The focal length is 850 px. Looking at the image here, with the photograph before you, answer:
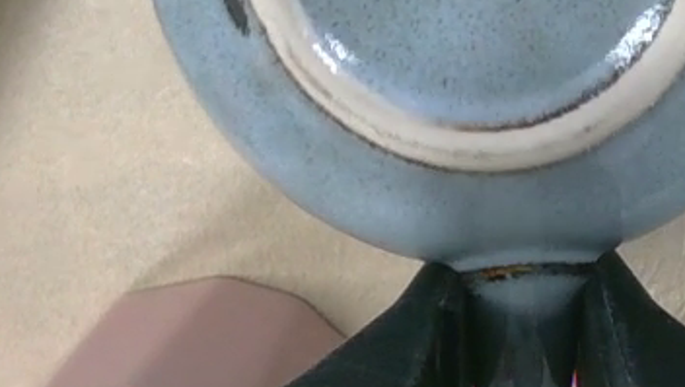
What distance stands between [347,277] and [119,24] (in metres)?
0.07

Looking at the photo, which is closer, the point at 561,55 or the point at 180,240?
the point at 561,55

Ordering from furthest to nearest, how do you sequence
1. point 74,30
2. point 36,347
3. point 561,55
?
point 36,347 > point 74,30 > point 561,55

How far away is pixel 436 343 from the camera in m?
0.10

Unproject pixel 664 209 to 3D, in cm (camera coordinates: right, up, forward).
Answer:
(4.1, -0.2, 10.3)

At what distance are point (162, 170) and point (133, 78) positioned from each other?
22mm

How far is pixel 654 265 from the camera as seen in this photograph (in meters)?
0.19

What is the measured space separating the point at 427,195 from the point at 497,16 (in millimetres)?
24

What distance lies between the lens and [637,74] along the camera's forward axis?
93mm

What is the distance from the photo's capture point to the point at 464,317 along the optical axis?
10.3 centimetres

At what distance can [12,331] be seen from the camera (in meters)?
0.23

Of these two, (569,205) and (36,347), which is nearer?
(569,205)

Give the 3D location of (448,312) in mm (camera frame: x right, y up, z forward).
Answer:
(14, -15, 107)

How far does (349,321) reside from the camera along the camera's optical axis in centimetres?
21.0

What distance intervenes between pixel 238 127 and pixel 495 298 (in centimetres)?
4.0

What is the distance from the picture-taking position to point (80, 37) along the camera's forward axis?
200 mm

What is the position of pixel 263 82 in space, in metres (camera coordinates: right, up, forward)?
(-0.009, 0.013, 0.103)

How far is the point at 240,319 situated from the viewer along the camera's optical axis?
19.5 centimetres

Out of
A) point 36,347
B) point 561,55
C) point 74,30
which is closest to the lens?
point 561,55

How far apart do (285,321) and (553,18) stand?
0.396 ft

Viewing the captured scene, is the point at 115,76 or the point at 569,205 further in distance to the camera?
the point at 115,76

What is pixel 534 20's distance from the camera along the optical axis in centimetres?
9.3
